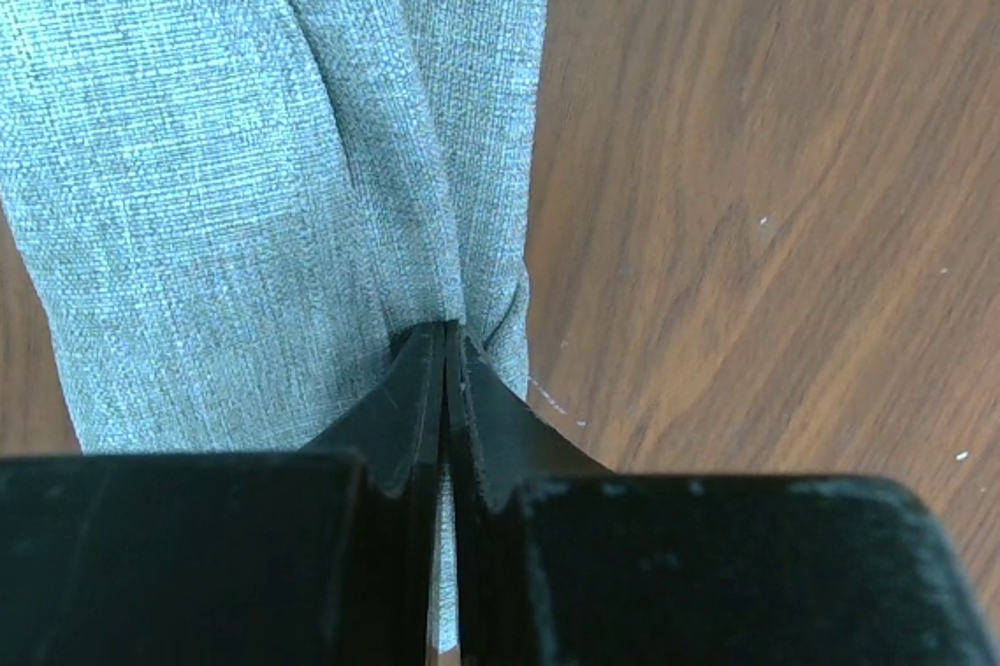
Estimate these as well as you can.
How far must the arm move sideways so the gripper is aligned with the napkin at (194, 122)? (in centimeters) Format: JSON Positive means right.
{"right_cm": -4.1}

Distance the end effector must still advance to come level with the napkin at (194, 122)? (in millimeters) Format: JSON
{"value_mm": 8}

